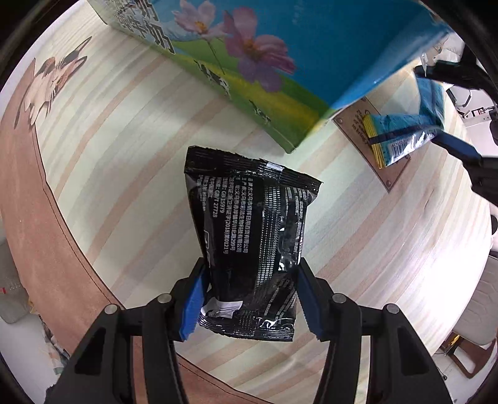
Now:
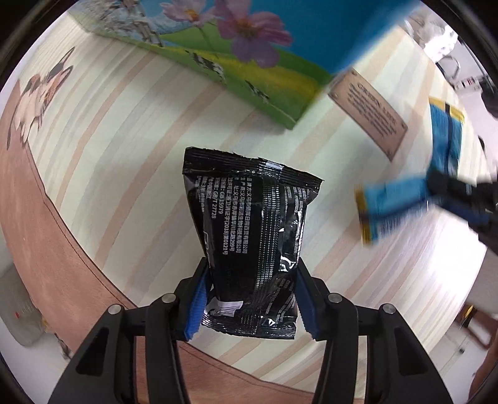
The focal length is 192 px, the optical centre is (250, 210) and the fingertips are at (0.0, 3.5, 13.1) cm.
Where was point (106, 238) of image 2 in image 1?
[100, 234]
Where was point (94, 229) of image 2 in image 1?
[90, 223]
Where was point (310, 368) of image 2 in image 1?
[286, 382]
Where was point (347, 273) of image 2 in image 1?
[342, 286]
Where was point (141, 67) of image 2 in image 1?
[152, 69]
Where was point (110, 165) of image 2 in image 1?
[111, 163]
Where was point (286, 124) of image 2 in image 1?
[285, 147]
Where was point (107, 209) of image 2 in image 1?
[104, 207]
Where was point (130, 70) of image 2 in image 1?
[141, 70]
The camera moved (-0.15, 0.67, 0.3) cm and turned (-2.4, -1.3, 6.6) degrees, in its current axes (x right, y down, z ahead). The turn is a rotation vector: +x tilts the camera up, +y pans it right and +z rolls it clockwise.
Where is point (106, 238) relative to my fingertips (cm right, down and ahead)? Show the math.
Match in image 1: (100, 234)
Lens distortion: too large to triangulate
Estimated depth: about 13.1 cm
Right of the camera: about -12.6 cm
Down from the camera: about 2.5 cm
From the fingertips = (right, down, depth) - fingertips = (-12.6, 2.5, 13.1) - (0.0, 3.5, 13.1) = (-12.6, -1.0, 0.0) cm
Between the fingers? no
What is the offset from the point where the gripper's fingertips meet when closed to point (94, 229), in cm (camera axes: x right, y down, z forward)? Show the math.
Match in image 1: (90, 223)
Lens distortion: too large to triangulate
Estimated depth: about 13.0 cm
Right of the camera: about -14.2 cm
Down from the camera: about 1.7 cm
From the fingertips = (right, down, depth) - fingertips = (-14.2, 1.7, 13.0) - (0.0, 3.5, 13.1) = (-14.2, -1.8, -0.1) cm
Between the fingers? no
